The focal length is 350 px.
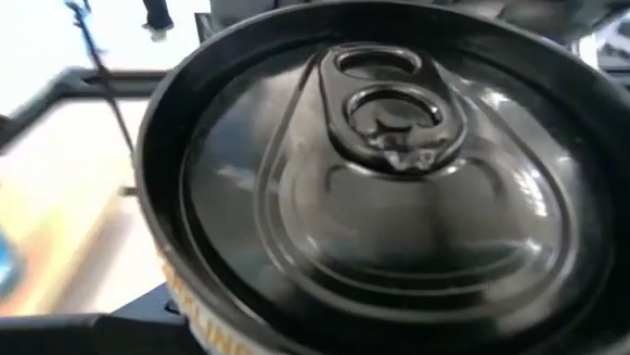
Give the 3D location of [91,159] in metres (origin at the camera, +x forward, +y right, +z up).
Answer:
(0.336, -0.217, 0.018)

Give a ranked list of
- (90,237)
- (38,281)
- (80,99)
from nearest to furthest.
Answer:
1. (38,281)
2. (90,237)
3. (80,99)

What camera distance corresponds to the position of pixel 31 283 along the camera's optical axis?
0.736ft

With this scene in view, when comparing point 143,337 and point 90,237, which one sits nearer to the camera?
point 143,337

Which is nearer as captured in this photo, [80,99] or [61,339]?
[61,339]

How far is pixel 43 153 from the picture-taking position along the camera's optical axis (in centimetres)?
41.9

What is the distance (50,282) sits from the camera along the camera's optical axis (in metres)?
0.226

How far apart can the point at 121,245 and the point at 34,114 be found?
0.973 feet

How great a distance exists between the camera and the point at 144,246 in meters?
0.310

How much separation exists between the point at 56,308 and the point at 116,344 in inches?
10.34

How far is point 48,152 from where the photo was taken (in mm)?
419

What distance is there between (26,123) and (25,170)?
18.2 centimetres

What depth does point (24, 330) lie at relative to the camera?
0.112 ft

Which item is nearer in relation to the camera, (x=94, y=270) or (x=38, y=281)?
(x=38, y=281)

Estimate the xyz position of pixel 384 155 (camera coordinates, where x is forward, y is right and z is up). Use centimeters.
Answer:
(8.6, 1.7, 0.5)

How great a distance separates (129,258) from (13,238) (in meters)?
0.082

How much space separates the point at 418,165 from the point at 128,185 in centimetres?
30.0

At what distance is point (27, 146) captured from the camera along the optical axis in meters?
0.430

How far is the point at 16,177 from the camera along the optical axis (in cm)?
30.9

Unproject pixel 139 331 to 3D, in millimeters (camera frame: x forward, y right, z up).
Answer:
(38, -20, -17)

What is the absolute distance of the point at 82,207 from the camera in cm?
28.3

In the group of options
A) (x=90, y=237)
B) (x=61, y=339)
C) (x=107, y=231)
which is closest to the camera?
(x=61, y=339)

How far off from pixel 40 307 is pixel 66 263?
0.113 ft
